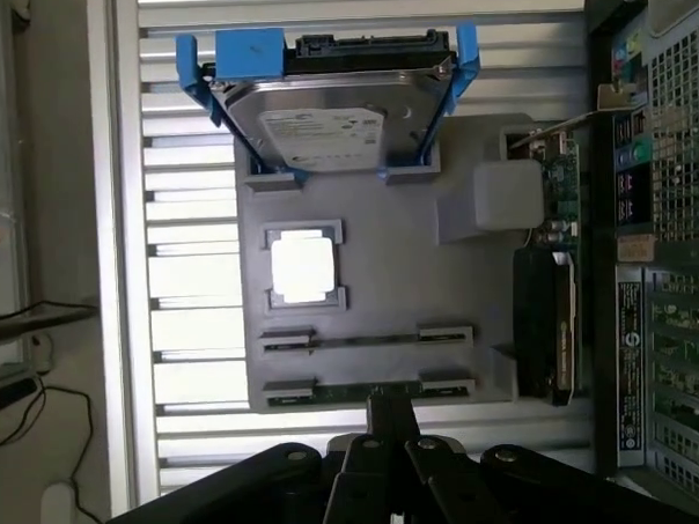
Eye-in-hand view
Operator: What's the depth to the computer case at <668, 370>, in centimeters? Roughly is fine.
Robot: The range from the camera to the computer case at <668, 370> is 29 cm.
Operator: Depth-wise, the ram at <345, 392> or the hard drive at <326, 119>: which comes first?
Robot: Of the two, the ram at <345, 392> and the hard drive at <326, 119>, the one nearest the camera is the hard drive.
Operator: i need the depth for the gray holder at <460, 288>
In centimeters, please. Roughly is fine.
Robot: The gray holder at <460, 288> is at a depth of 32 cm.
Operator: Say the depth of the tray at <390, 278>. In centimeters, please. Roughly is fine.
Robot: Along the camera's viewing axis, the tray at <390, 278> is 33 cm out.
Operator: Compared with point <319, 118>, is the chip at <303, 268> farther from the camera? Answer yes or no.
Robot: yes
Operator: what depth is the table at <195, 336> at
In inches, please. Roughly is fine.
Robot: The distance from the camera to the table at <195, 336> is 13 in.
